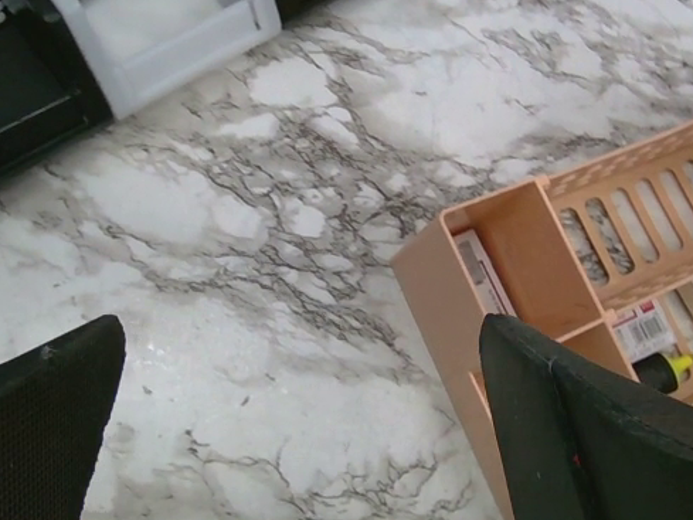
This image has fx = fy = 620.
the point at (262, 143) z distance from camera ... 40.0 cm
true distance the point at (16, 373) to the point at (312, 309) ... 28.0 cm
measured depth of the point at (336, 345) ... 37.6 cm
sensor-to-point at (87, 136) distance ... 34.8 cm
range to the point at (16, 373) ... 10.1 cm
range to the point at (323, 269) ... 38.7 cm
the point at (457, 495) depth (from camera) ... 36.9 cm
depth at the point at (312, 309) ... 37.8 cm
